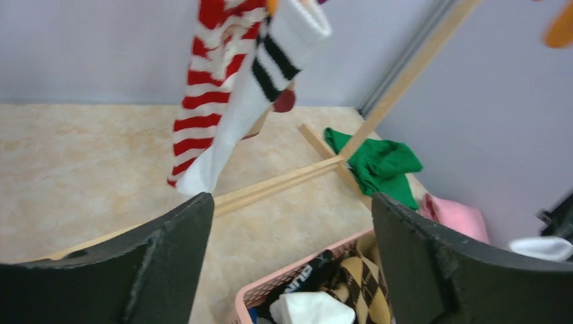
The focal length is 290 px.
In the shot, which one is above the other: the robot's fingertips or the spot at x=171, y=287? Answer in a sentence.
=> In the shot, the robot's fingertips are above the spot at x=171, y=287.
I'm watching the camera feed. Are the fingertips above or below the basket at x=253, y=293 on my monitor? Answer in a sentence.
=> The fingertips appear above the basket at x=253, y=293 in the photo.
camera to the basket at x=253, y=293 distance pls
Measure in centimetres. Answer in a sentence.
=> Seen from the camera, the basket at x=253, y=293 lies at a depth of 35.1 centimetres.
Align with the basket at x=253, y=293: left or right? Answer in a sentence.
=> The side of the gripper that the basket at x=253, y=293 is on is the left.
